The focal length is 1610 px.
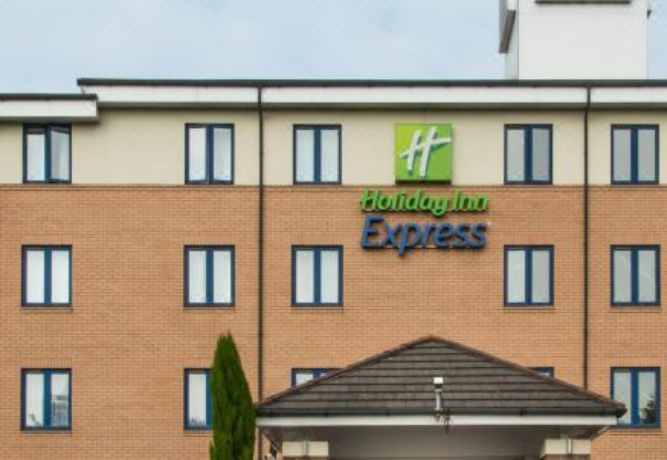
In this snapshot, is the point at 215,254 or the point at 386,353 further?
the point at 215,254

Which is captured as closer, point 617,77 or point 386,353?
point 386,353

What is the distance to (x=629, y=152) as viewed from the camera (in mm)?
37769

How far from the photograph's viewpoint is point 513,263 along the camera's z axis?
37.7 metres

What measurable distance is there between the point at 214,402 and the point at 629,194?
41.7 feet

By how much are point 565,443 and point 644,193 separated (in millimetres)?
10413

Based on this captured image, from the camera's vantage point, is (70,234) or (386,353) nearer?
(386,353)

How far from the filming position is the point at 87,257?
37.9m

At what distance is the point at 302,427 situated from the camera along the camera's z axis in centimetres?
2873

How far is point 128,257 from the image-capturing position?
3786 centimetres

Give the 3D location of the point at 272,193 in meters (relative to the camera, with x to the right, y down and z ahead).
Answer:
(-1.42, -0.86, 37.86)

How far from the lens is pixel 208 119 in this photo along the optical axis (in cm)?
3799

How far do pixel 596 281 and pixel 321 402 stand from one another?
10966mm

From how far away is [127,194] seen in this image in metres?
37.9

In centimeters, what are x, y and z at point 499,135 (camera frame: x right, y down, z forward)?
(392, -223, 3784)

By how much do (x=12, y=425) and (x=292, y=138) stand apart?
9.17 m

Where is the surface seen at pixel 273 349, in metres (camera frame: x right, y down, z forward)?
(-1.37, 2.75, 37.64)

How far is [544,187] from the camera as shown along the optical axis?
3767 cm

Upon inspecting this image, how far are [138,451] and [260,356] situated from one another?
3.51m

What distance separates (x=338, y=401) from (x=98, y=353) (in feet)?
34.5

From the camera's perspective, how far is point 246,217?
3782cm
